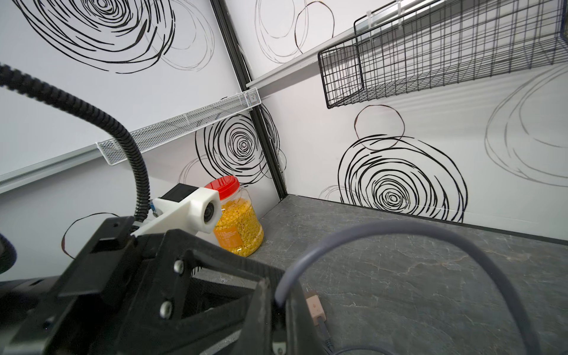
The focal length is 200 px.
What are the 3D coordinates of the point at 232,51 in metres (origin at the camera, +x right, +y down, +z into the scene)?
(-0.159, -0.404, 0.687)

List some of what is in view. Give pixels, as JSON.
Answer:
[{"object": "grey cable", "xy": [384, 227]}]

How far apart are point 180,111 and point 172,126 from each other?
0.082 metres

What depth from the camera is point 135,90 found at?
522 mm

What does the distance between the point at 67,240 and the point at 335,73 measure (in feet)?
2.348

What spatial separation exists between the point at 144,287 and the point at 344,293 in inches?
14.93

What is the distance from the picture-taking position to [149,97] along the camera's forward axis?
0.545 metres

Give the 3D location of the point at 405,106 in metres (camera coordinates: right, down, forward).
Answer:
(0.287, -0.150, 0.449)

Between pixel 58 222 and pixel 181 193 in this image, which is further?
pixel 58 222

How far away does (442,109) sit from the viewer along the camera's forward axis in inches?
15.96

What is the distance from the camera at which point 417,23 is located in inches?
13.87

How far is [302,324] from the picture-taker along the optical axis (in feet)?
0.219

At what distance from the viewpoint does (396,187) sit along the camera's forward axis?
0.537 metres

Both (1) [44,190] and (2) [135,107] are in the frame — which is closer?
(1) [44,190]

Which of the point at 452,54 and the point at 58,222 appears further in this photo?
the point at 58,222

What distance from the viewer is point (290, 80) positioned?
62.8 centimetres

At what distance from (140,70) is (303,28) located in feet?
1.457

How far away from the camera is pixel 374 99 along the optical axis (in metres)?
0.487
